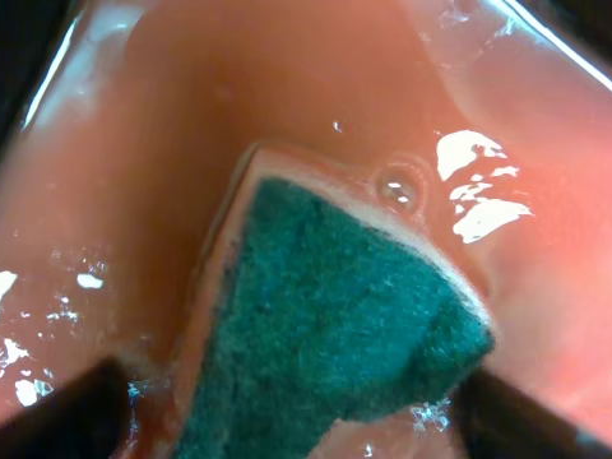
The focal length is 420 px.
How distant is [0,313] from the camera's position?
8.5cm

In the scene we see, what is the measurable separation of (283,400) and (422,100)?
6.2 centimetres

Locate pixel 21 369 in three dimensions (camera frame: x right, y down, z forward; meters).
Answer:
(-0.063, 0.031, 0.089)

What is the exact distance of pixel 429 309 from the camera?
78 millimetres

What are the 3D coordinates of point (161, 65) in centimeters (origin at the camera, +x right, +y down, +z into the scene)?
(-2.7, -3.0, 7.5)

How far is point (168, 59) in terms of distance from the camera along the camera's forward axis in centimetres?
7.5

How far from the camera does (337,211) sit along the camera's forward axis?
0.243 ft

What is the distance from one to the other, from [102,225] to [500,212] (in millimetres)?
81

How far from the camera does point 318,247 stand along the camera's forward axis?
2.94 inches

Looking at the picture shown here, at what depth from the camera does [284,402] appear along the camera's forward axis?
0.252ft

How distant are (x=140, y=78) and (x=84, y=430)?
0.064 m

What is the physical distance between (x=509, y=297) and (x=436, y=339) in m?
0.022

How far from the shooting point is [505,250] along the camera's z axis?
8.7 centimetres

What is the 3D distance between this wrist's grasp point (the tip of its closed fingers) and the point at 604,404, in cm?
7.4

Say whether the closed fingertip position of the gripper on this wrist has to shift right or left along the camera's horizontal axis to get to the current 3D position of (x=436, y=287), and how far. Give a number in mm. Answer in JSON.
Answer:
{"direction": "right", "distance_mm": 28}

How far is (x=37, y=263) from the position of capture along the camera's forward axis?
8.3 centimetres

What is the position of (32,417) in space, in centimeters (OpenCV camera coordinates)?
(-4.3, 2.9, 6.2)

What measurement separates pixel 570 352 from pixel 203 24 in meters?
0.103

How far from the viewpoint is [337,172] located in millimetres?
81

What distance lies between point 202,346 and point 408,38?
6.9cm

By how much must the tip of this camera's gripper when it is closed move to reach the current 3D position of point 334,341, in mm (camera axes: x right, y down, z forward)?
(9, -13, -19)
